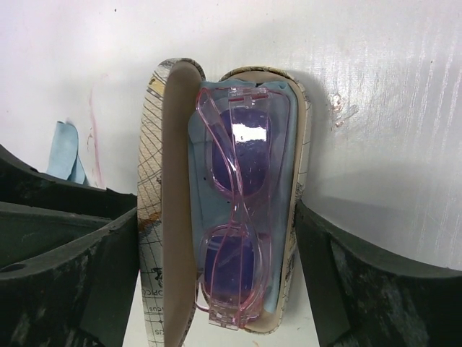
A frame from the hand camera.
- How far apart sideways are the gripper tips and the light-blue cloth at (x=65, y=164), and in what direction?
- Left 18.9 cm.
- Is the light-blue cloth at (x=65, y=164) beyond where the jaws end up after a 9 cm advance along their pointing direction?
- Yes.
